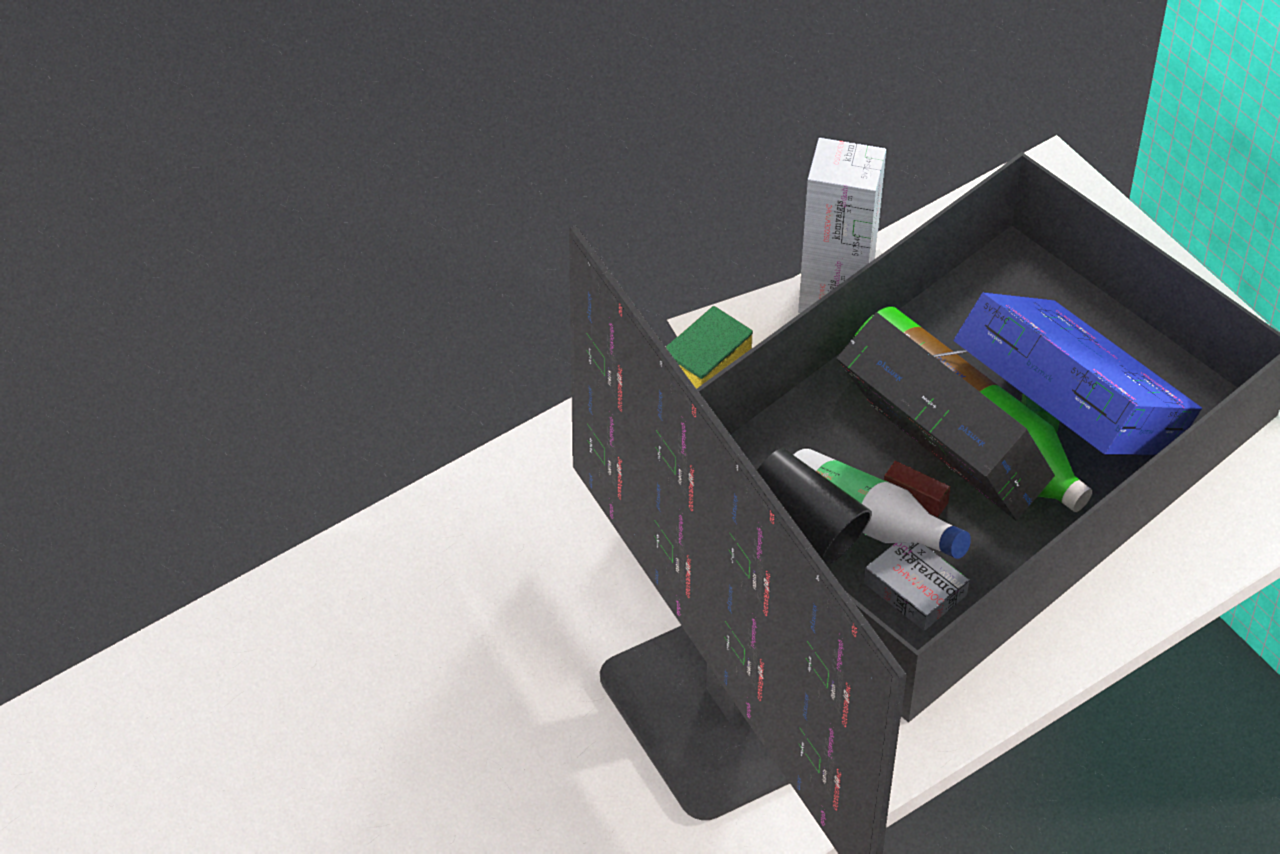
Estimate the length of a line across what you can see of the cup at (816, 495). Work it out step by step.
Actual size ≈ 12.7 cm
Edges: (781, 448), (852, 543)
Size in pixels = sqrt((852 - 781)^2 + (543 - 448)^2) = 119 px
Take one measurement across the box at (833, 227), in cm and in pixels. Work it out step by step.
Actual size ≈ 8.0 cm
Edges: (805, 224), (877, 232)
Size in pixels = sqrt((877 - 805)^2 + (232 - 224)^2) = 72 px
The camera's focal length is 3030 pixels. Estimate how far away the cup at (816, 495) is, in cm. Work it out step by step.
Distance = focal length * actual size / size in pixels = 3030 * 12.7 / 119 = 323.4 cm
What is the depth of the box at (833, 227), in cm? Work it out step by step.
Distance = focal length * actual size / size in pixels = 3030 * 8.0 / 72 = 336.7 cm
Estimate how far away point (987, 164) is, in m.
4.723
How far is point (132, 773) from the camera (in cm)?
306.2
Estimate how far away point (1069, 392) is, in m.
3.205
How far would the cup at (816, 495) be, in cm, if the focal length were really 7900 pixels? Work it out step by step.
Distance = focal length * actual size / size in pixels = 7900 * 12.7 / 119 = 843.1 cm
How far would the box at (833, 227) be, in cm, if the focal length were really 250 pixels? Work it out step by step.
Distance = focal length * actual size / size in pixels = 250 * 8.0 / 72 = 27.8 cm
